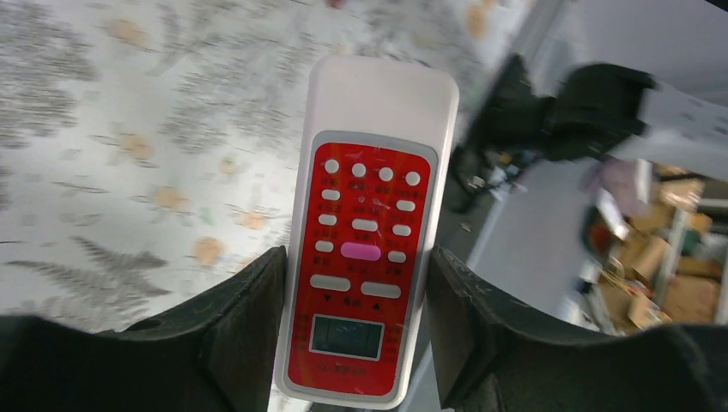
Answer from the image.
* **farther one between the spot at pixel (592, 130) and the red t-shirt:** not found
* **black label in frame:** false
